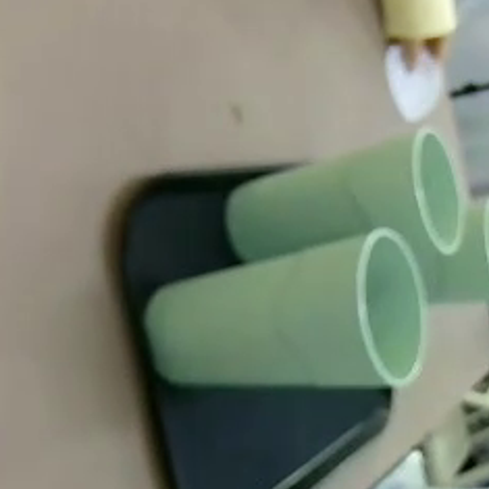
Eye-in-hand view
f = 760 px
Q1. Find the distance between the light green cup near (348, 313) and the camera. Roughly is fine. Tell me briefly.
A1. I'd say 38 cm.

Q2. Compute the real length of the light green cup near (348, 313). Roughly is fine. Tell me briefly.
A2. It measures roughly 17 cm.

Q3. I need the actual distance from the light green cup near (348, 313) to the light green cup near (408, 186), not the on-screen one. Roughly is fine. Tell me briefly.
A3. I'd say 13 cm.

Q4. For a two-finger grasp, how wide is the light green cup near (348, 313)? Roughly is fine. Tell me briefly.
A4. 7 cm or so.

